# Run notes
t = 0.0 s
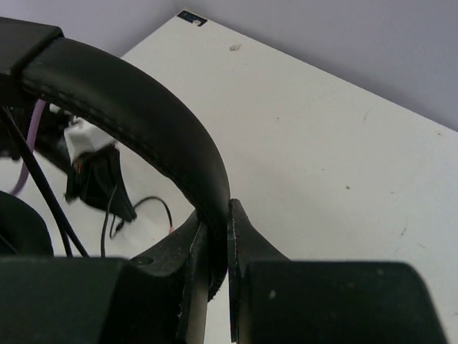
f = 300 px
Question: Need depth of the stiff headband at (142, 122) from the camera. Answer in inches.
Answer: approximately 3.3 inches

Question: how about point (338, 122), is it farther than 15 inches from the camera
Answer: yes

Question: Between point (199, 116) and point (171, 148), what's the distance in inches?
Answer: approximately 24.1 inches

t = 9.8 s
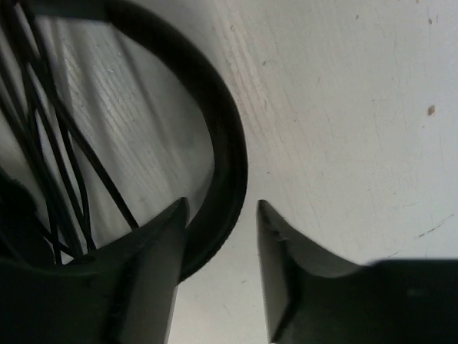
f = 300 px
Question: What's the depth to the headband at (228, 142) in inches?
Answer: approximately 6.8 inches

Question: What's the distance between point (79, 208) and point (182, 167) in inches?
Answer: approximately 2.6 inches

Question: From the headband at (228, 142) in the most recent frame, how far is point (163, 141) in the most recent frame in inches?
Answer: approximately 1.4 inches

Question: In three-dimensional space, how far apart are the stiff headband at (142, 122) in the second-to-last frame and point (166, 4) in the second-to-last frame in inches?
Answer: approximately 38.4 inches

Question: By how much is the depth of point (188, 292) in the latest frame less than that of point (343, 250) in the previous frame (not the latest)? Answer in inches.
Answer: 9.8 inches

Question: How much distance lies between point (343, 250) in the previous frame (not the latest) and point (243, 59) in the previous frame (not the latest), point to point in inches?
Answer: approximately 20.2 inches

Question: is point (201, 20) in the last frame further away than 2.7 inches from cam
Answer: yes

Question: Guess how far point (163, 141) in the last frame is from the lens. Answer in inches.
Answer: approximately 6.8 inches

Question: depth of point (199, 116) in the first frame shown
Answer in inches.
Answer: approximately 27.1 inches

